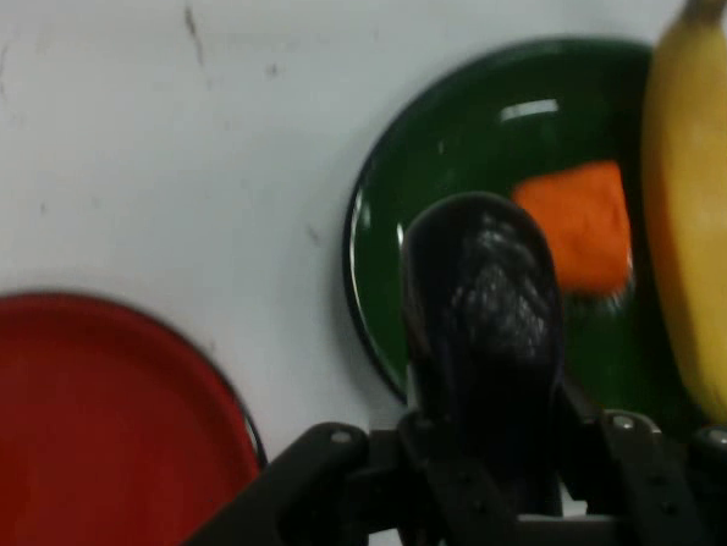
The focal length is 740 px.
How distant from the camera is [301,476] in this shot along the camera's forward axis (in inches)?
4.74

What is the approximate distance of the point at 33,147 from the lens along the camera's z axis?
16.86 inches

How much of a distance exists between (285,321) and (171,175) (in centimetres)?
10.8

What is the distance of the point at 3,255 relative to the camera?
1.354 feet

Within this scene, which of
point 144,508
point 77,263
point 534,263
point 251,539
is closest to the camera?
point 251,539

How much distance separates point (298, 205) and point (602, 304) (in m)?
0.166

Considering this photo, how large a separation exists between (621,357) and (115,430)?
25.1cm

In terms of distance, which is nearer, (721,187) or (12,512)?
(721,187)

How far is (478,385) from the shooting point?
0.154m

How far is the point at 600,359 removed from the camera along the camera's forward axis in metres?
0.358

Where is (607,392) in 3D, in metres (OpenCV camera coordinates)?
(0.116, 0.057, 0.353)

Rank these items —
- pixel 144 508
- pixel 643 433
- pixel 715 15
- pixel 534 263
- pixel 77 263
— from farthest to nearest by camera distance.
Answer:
pixel 77 263, pixel 144 508, pixel 715 15, pixel 534 263, pixel 643 433

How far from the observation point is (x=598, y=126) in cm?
38.5

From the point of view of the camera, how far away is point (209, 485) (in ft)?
1.181

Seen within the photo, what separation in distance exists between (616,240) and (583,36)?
11.9 cm

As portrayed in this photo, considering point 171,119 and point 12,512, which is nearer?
point 12,512

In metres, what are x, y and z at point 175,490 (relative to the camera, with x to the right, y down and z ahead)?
(-0.091, 0.106, 0.363)

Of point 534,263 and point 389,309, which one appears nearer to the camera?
point 534,263

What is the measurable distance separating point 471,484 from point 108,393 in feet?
1.003

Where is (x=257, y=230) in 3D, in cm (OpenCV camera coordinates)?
(-5.8, -2.3, 40.1)

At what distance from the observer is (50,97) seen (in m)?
0.436

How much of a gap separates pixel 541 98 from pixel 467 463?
1.003 feet

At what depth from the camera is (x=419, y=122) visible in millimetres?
375
